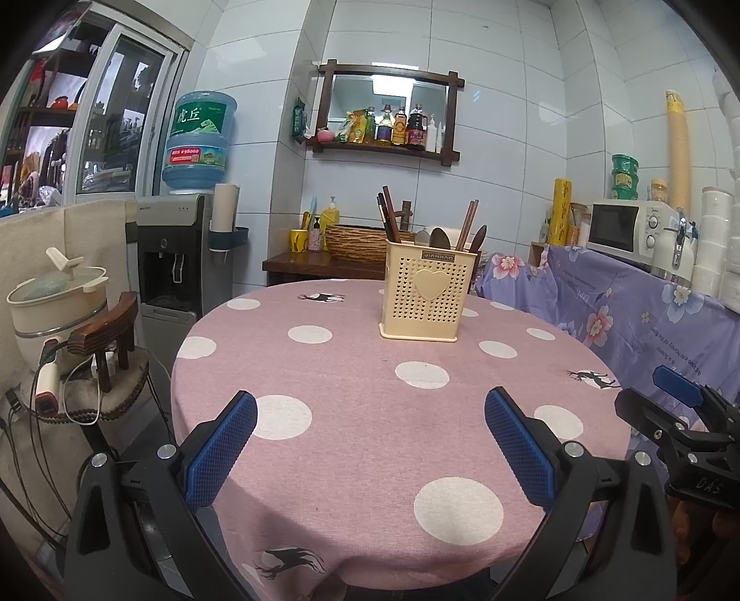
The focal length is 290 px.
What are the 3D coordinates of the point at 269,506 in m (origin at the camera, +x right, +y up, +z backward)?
(-0.071, -0.139, -0.155)

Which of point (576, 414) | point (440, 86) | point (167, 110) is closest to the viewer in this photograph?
point (576, 414)

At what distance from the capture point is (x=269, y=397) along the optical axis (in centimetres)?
27.9

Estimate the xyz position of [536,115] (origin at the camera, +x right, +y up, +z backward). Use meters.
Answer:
(0.963, 1.130, -1.143)

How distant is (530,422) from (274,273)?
112.6 cm

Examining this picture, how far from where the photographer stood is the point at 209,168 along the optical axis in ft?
2.651

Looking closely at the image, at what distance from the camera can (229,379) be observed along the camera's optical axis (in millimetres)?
296

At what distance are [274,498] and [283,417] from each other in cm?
9.7

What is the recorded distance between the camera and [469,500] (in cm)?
17.5

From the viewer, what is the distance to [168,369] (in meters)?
0.935

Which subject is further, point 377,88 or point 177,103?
point 377,88

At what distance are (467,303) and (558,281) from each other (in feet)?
2.311

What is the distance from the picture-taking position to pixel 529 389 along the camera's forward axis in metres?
0.336

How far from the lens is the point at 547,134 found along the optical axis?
1177 mm

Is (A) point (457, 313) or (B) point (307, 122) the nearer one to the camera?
(A) point (457, 313)

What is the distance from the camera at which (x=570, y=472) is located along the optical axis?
0.053 meters

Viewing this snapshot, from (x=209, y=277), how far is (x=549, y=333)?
106.9 centimetres

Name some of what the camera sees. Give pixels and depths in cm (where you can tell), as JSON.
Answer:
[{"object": "pot", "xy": [55, 296]}, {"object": "pink polka-dot cloth", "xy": [361, 416], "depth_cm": 27.1}, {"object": "water dispenser", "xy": [184, 249]}, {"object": "purple floral cloth", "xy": [624, 315]}, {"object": "microwave", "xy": [624, 228]}, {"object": "wooden side table", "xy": [323, 266], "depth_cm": 101.9}]
